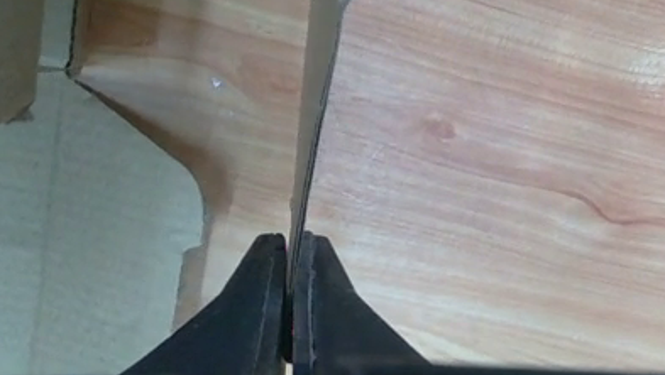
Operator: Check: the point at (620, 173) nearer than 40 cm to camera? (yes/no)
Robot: yes
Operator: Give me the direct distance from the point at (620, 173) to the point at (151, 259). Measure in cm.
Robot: approx. 13.8 cm
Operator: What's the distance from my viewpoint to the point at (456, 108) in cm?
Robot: approx. 20.6 cm
